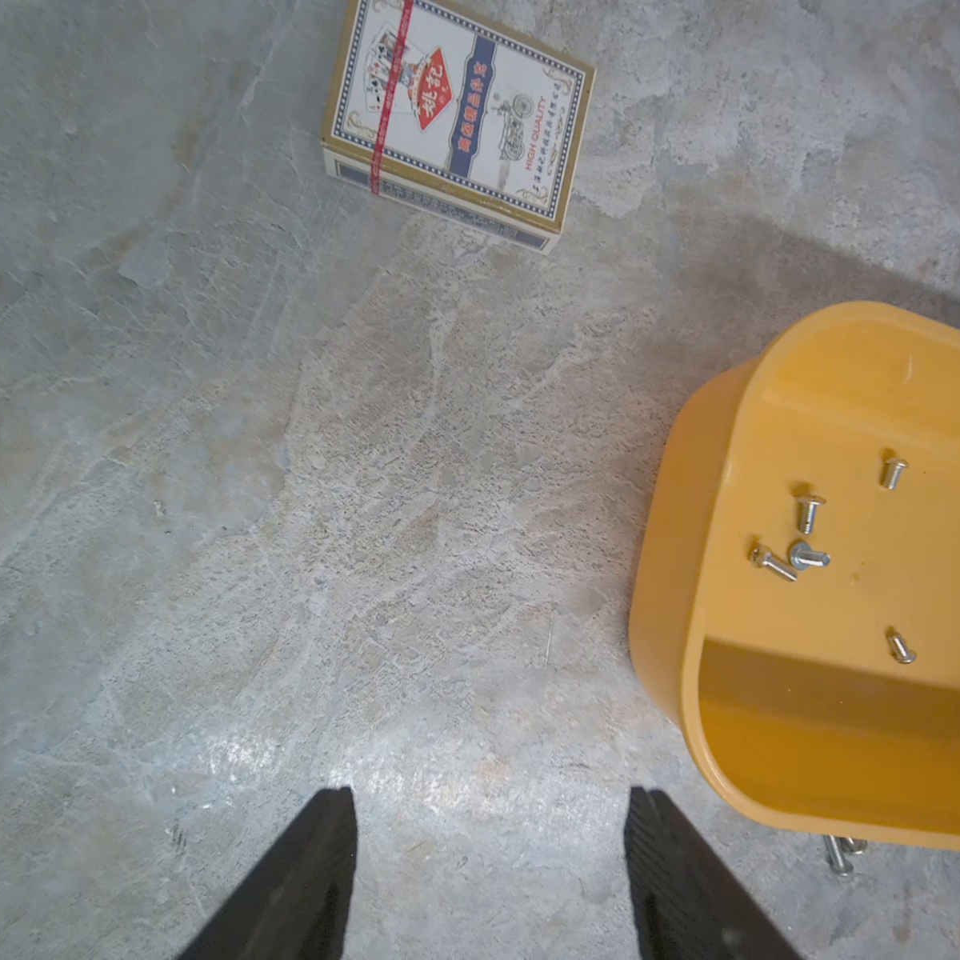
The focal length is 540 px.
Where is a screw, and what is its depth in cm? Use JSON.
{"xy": [812, 502], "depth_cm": 23.3}
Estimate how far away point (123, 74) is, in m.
0.180
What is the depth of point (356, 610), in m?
0.205
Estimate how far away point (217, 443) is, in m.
0.192
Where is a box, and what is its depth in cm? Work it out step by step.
Pixel: (476, 145)
Endpoints: (335, 71), (576, 156)
Apparent size = sqrt((576 - 335)^2 + (156 - 71)^2) = 256 px
True size ≈ 8.5 cm
Distance = focal length * true size / apparent size = 540 * 8.5 / 256 = 17.9 cm
